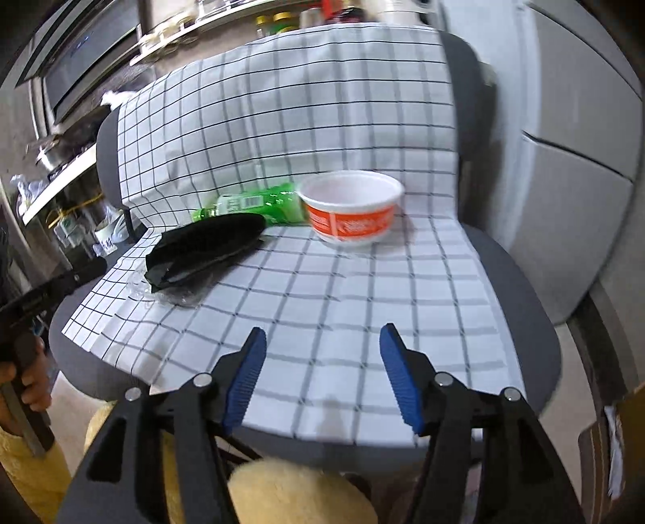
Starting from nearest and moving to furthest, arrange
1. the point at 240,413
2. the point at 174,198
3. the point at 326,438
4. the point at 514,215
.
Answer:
the point at 240,413
the point at 326,438
the point at 514,215
the point at 174,198

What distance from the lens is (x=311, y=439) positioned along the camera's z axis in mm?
158

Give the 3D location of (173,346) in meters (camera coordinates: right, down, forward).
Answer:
(-0.157, 0.079, 0.220)

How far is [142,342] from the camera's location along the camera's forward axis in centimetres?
22.6

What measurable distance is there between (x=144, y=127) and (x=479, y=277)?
25.28 inches

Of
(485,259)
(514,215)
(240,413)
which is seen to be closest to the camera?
(240,413)

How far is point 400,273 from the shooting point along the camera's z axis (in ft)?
0.939

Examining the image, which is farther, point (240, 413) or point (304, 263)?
point (304, 263)

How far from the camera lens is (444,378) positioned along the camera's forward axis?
73mm

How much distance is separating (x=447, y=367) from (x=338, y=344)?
103mm

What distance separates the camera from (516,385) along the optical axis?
0.150m

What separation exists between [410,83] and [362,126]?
112 millimetres

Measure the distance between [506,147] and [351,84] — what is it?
342 mm

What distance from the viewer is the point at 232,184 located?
413 millimetres

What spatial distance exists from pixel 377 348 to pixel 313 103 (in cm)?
35.7

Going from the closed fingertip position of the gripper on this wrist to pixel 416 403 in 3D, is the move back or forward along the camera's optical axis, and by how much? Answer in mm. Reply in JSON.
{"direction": "back", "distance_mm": 62}

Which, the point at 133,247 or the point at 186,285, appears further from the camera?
the point at 133,247

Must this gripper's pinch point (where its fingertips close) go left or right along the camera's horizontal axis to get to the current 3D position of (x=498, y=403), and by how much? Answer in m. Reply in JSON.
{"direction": "right", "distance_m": 0.059}

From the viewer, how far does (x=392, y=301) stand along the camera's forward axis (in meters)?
0.254

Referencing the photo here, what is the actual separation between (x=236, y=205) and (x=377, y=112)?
272 mm

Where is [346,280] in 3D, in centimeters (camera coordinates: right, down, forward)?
(2.8, 1.0, 28.9)

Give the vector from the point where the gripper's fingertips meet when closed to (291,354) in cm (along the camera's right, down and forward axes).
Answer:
(-3.0, 4.0, 9.1)

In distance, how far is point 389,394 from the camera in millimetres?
179

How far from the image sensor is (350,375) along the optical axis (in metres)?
0.197

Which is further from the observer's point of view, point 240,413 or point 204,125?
point 204,125

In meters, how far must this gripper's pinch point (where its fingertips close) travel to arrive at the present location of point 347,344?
0.099

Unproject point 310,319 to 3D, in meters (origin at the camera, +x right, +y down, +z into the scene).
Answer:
(-0.012, 0.048, 0.250)
